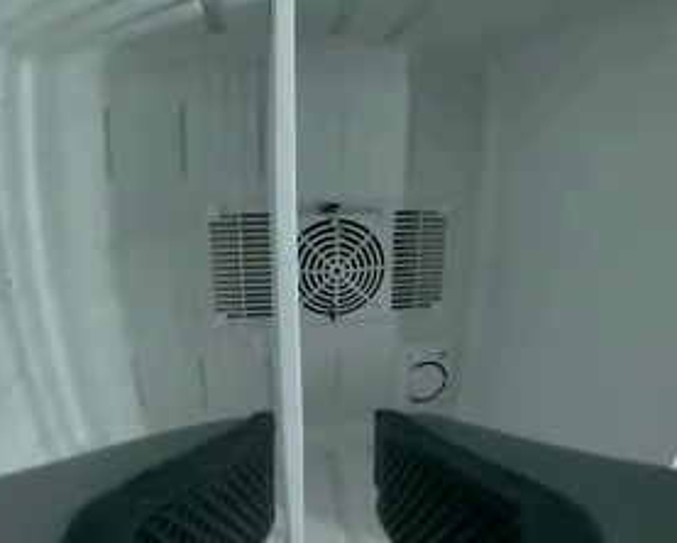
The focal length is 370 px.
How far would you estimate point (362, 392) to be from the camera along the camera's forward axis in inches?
13.65

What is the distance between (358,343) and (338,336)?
0.066 ft

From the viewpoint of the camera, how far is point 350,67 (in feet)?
0.842

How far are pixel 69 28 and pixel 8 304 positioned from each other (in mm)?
207

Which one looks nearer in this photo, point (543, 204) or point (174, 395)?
point (543, 204)

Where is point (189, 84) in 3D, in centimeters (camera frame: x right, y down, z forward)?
(-11.3, -14.1, 24.6)

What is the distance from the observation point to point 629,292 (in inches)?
7.22

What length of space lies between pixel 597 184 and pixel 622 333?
9.1 centimetres

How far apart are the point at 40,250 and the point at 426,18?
34.3 centimetres

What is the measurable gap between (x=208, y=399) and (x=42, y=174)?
24.5 cm

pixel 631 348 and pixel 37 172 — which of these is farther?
pixel 37 172

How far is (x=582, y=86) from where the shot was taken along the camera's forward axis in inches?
7.45

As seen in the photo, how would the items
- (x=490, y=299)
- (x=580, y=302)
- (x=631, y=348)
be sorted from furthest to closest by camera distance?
1. (x=490, y=299)
2. (x=580, y=302)
3. (x=631, y=348)

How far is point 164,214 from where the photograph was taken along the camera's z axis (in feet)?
0.904

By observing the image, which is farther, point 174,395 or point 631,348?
point 174,395

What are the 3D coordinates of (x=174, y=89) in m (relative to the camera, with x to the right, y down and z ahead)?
(-0.125, -0.137, 0.245)

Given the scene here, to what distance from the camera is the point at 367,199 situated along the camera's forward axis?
0.962 feet

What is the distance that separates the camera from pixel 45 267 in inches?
10.36

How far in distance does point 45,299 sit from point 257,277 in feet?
0.620

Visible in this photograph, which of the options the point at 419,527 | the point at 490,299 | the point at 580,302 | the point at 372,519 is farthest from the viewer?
the point at 490,299

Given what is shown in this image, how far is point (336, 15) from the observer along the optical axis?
200 millimetres

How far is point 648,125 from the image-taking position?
154 millimetres

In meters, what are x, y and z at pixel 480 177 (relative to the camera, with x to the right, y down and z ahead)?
(0.124, -0.080, 0.303)
